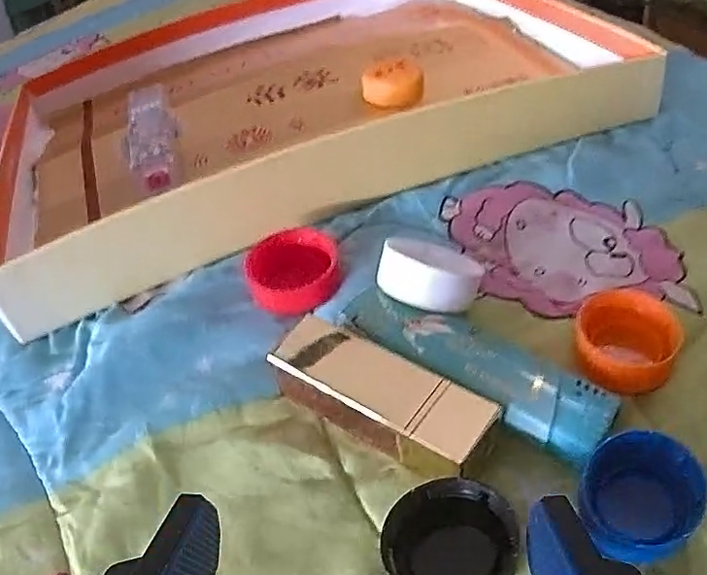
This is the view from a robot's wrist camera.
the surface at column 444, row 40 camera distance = 33 cm.
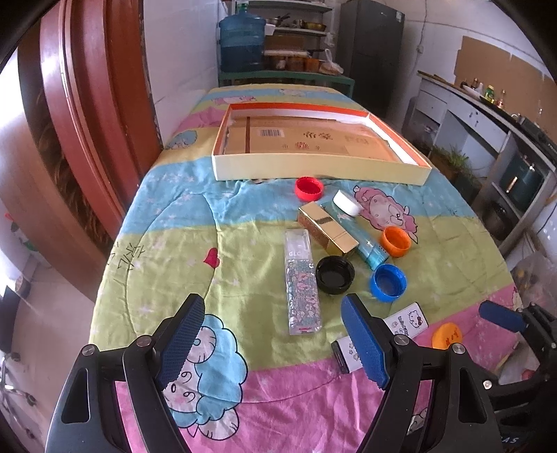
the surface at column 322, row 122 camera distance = 38 cm.
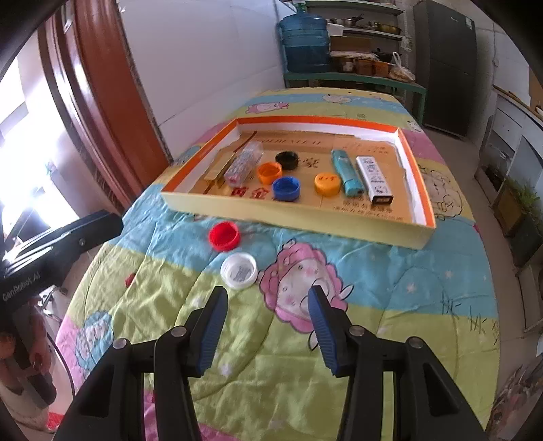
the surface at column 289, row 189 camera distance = 23 cm.
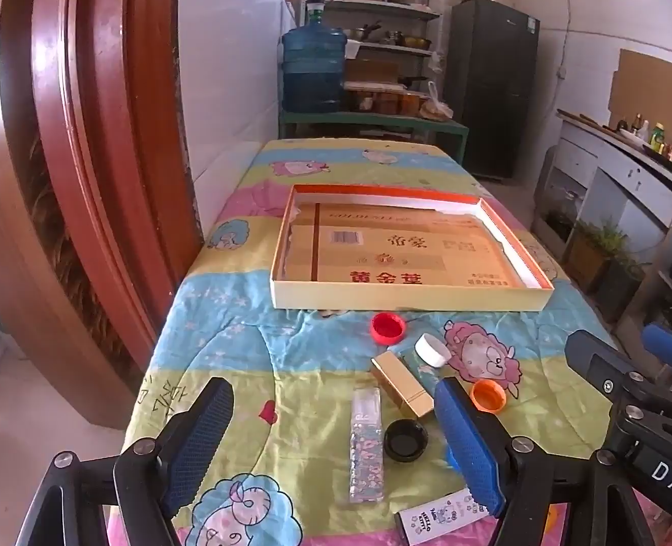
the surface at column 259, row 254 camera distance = 36 cm.
